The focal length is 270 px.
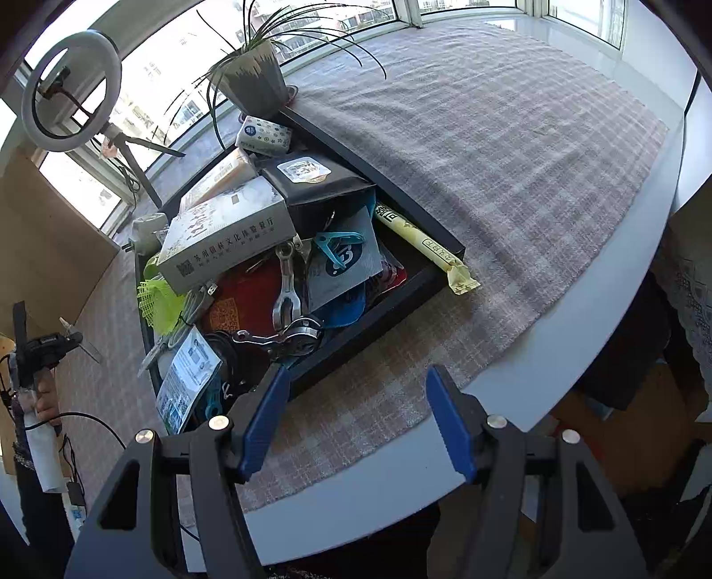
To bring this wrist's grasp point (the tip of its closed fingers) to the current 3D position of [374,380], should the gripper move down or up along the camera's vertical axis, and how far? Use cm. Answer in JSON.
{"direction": "down", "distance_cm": 3.4}

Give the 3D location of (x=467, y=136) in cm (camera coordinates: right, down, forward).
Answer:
(13.8, -19.9, 28.3)

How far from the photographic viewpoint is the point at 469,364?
0.203 metres

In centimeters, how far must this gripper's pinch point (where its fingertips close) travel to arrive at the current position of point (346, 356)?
8.9

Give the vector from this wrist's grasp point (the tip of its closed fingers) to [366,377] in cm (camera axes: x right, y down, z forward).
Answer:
(0.7, 3.2, 9.2)

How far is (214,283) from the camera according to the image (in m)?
0.236

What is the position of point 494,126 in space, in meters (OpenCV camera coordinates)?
(0.181, -0.223, 0.279)

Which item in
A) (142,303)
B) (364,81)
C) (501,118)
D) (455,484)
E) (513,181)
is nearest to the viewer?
(455,484)

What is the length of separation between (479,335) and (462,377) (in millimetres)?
37

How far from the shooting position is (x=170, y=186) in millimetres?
436

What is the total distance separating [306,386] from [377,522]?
139 millimetres

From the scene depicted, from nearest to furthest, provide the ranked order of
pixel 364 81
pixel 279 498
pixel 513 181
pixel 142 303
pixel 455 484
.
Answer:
pixel 455 484, pixel 279 498, pixel 142 303, pixel 513 181, pixel 364 81

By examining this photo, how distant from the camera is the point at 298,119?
0.304m

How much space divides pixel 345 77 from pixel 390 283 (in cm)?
46.3

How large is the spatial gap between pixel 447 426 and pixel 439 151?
30.2 centimetres

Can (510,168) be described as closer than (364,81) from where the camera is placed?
Yes

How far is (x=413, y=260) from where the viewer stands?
204mm

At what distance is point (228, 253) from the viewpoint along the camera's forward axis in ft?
0.646

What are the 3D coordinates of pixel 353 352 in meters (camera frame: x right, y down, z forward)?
(-0.003, 0.046, 0.216)

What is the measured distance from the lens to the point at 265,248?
0.211m

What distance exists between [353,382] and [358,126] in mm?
322

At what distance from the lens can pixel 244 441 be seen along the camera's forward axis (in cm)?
6.7

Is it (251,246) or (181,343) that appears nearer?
(251,246)

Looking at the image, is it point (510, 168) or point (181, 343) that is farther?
point (510, 168)

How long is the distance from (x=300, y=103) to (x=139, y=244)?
363 mm

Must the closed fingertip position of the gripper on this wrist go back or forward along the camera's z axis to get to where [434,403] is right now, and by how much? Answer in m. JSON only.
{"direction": "back", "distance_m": 0.027}

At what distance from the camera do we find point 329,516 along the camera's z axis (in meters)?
0.184
